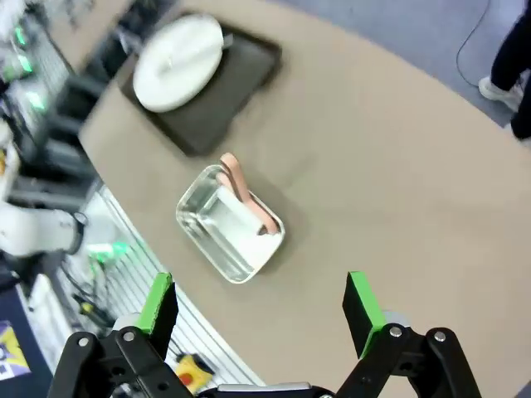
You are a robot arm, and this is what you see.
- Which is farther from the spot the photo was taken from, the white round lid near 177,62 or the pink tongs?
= white round lid
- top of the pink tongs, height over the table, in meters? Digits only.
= 0.159
